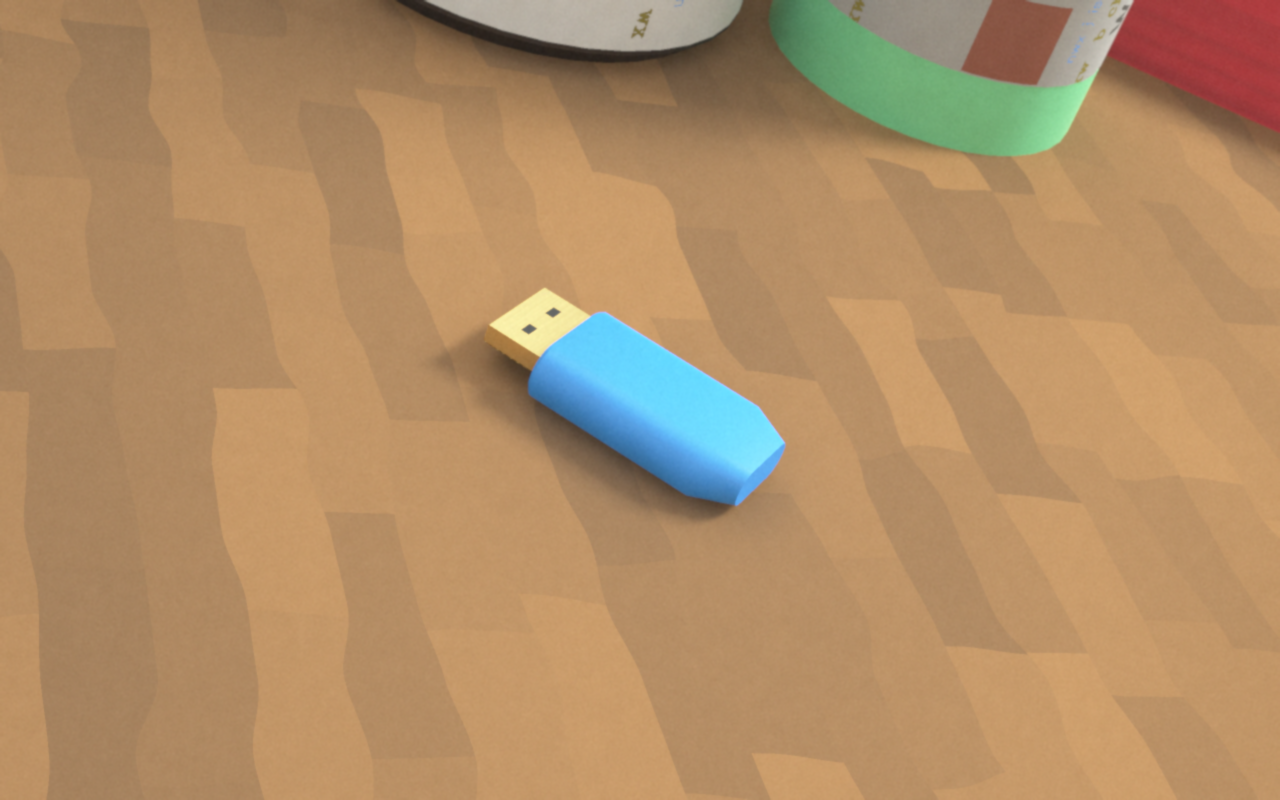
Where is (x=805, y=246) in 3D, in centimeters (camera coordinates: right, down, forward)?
(2.7, -2.5, 32.3)

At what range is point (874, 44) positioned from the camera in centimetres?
35.9

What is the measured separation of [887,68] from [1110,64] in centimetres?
8.1

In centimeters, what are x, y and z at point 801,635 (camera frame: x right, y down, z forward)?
(2.0, 2.9, 24.9)

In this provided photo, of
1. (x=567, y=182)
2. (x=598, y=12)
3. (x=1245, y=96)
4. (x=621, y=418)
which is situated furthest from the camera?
(x=1245, y=96)

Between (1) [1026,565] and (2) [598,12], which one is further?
(2) [598,12]

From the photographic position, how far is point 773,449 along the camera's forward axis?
26.6 centimetres

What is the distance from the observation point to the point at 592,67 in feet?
1.145

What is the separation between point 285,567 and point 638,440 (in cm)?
5.2

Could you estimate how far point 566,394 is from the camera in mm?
264

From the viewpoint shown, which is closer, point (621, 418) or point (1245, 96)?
point (621, 418)

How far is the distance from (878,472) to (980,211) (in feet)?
0.282

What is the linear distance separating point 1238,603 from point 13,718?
16.8 cm

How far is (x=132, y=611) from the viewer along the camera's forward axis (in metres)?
0.219

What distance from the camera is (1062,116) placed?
14.71 inches

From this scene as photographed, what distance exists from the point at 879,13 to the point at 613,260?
85 millimetres

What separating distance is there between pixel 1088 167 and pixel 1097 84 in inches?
1.52

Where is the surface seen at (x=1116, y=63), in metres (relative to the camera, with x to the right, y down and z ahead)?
(0.100, -0.070, 0.421)

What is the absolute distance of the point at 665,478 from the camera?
0.859 feet

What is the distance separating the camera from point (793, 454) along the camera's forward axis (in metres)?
0.278

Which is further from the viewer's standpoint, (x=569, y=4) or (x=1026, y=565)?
(x=569, y=4)

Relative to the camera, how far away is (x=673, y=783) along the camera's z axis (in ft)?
0.732

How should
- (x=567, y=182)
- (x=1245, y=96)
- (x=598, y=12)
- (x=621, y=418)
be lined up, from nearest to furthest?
(x=621, y=418) → (x=567, y=182) → (x=598, y=12) → (x=1245, y=96)
